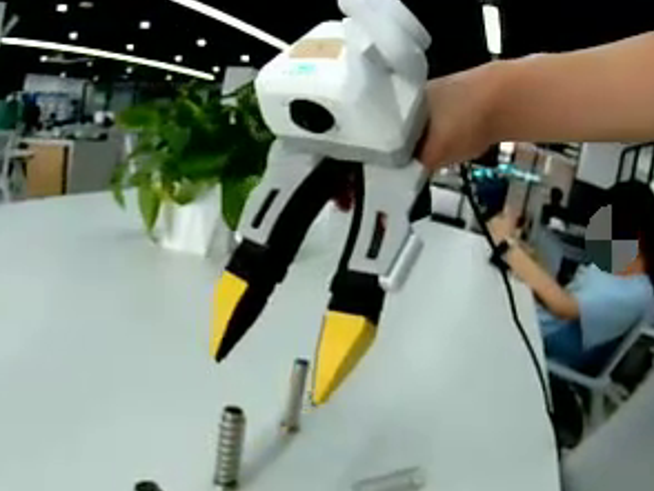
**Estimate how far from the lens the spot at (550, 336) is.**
The spot at (550, 336) is at a depth of 107.9 cm.

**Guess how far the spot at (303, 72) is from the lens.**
Relative to the camera, the spot at (303, 72) sits at a depth of 20.2 cm.

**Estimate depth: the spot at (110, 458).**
The distance between the lens and the spot at (110, 458) is 25.8 cm.

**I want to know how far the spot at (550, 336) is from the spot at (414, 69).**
Straight-line distance, the spot at (550, 336) to the spot at (414, 69): 105.5 cm.

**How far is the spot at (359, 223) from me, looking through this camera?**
Measured from the camera, the spot at (359, 223) is 24.1 cm away.

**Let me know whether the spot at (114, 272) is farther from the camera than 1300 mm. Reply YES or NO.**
NO

